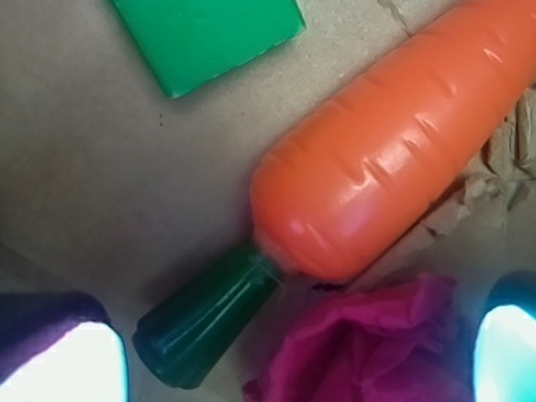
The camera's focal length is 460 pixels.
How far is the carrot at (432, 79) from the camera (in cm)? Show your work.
Actual size: about 2.4 cm
Opposite edges: (402, 46), (487, 138)
Size in pixels = sqrt((487 - 402)^2 + (138 - 46)^2) = 125 px
Distance = focal length * actual size / size in pixels = 460 * 2.4 / 125 = 8.8 cm
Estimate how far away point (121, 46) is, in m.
0.091
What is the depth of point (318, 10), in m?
0.096
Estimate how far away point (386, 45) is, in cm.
10.0
